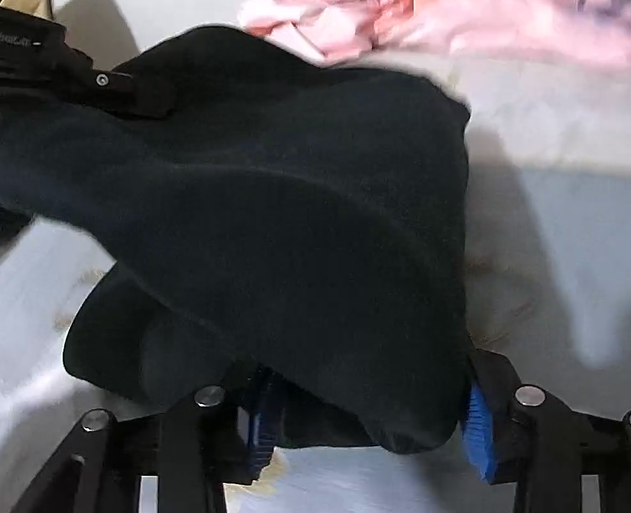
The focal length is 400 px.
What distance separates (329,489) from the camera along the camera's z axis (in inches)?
5.73

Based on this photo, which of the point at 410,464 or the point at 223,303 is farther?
the point at 410,464

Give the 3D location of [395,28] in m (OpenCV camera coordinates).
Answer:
(0.100, -0.306, 0.462)

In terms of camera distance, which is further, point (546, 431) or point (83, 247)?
point (83, 247)

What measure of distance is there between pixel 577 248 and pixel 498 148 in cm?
11.6

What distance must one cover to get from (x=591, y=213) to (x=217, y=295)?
23.2 centimetres

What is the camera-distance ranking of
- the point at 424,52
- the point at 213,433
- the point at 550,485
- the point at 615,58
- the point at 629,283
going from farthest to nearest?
the point at 424,52, the point at 615,58, the point at 629,283, the point at 213,433, the point at 550,485

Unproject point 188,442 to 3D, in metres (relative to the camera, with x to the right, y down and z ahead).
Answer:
(-0.025, 0.035, 0.066)

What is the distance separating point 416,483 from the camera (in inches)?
5.38

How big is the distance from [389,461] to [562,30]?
47.9 centimetres

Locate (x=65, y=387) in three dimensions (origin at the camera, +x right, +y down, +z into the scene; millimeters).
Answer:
(-171, 90, 218)

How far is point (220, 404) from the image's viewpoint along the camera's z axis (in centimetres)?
7.7

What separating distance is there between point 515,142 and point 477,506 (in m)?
0.263

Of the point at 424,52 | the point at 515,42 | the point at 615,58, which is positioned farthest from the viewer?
the point at 424,52

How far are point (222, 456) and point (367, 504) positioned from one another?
100 millimetres

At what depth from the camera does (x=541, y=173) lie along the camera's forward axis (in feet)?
0.795

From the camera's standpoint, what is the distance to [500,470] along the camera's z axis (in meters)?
0.060

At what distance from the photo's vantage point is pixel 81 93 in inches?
4.84

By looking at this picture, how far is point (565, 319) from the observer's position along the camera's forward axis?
0.548ft

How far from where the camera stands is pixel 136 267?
0.083 metres

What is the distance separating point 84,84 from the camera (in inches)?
4.86

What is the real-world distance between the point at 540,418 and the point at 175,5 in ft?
3.113

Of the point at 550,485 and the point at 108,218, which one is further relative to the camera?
the point at 108,218
